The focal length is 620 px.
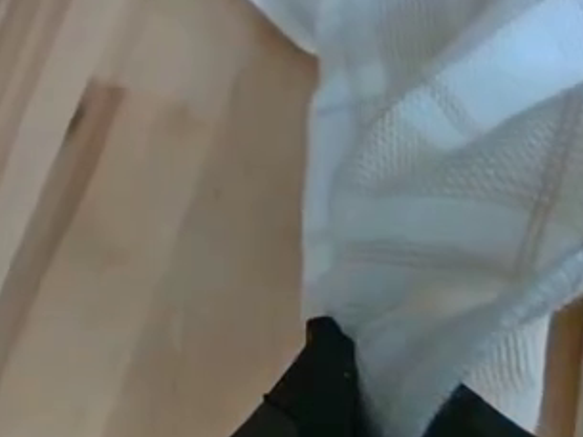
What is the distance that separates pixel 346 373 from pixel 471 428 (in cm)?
2.1

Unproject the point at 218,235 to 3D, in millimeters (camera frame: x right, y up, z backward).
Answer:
(-23, -6, -200)

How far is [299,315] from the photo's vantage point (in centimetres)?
19.3

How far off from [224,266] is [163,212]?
0.027 meters

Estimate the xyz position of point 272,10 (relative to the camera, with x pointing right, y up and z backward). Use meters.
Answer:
(-0.006, 0.070, -0.214)

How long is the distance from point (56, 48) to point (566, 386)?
0.198 m

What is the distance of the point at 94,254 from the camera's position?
0.199 metres

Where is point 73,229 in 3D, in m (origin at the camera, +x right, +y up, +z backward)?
(-0.070, -0.004, -0.201)

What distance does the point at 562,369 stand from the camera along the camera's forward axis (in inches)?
7.15

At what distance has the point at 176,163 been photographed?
0.206 metres

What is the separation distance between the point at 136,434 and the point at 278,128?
0.106 metres

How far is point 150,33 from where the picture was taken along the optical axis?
217 mm

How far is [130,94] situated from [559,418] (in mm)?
170

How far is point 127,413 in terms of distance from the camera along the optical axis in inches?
7.38

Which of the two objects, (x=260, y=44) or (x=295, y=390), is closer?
(x=295, y=390)

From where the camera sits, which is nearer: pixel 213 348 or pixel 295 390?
pixel 295 390

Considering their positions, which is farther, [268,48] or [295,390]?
[268,48]

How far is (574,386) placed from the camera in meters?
0.180

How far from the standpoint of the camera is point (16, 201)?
0.204 metres

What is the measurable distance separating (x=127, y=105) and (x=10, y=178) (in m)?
0.045

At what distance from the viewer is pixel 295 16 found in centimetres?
21.2
